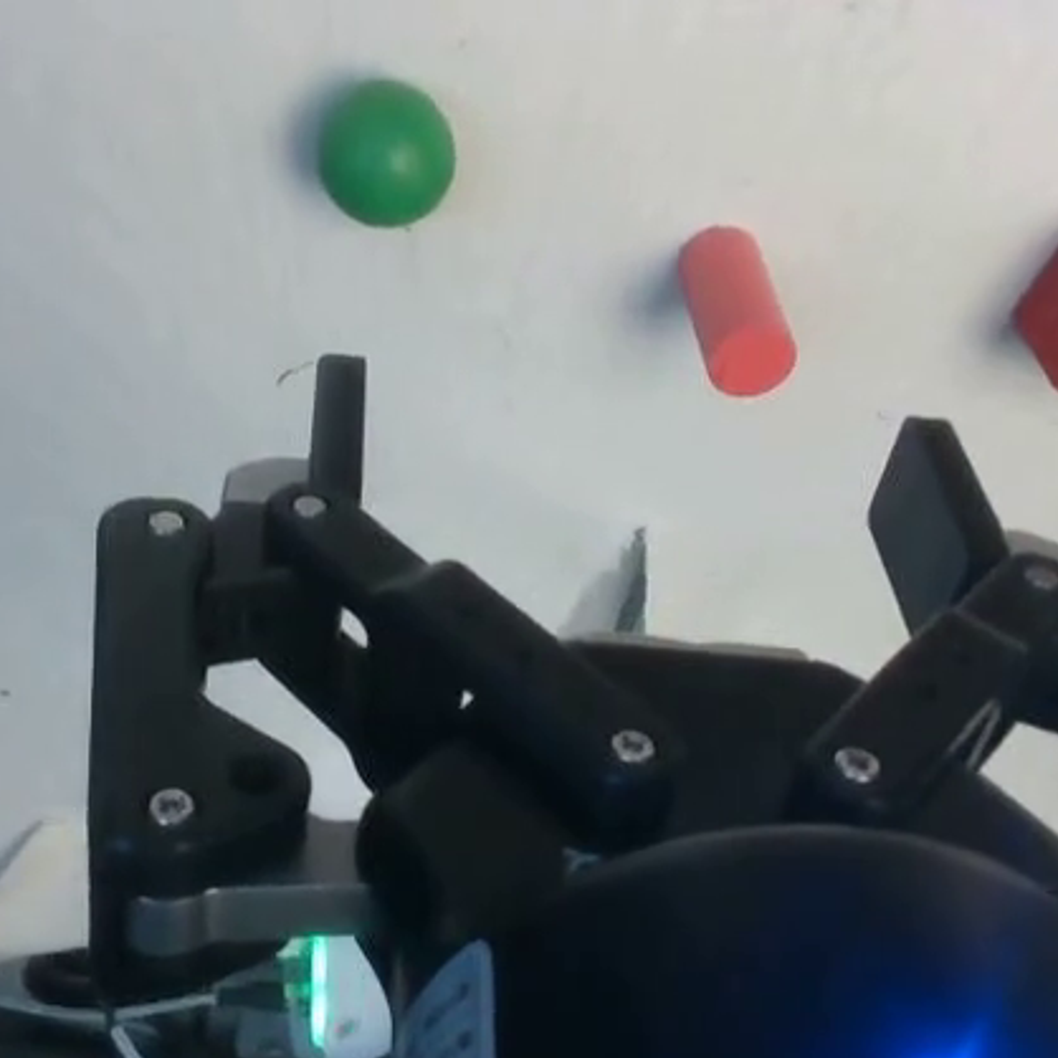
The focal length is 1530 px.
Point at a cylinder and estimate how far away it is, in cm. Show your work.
Location: (747, 348)
Edge pixels: (694, 322), (775, 299)
Size in pixels = sqrt((775 - 694)**2 + (322 - 299)**2) = 84 px
Real size ~ 2.6 cm
Distance from the camera = focal length * real size / size in pixels = 1530 * 2.6 / 84 = 47.4 cm
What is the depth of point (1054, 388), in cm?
58.5
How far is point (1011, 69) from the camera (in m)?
0.496
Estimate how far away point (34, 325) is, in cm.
54.6
